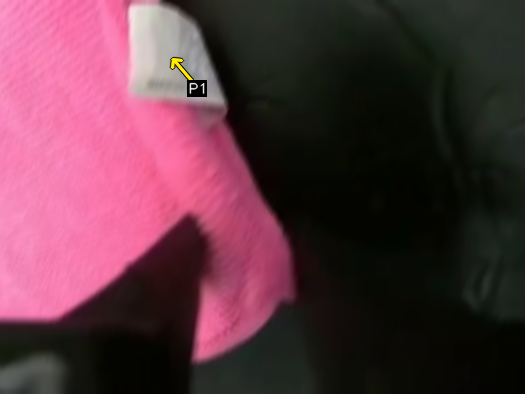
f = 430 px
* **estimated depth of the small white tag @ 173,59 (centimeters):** 9.2
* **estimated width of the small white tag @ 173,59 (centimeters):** 1.7
